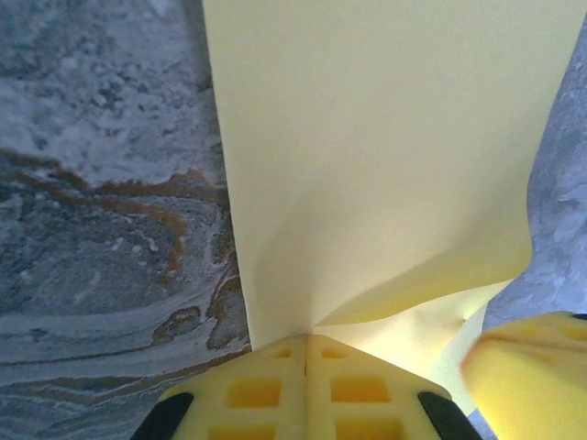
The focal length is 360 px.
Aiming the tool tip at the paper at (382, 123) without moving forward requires 1.5 cm right and 5.8 cm up.
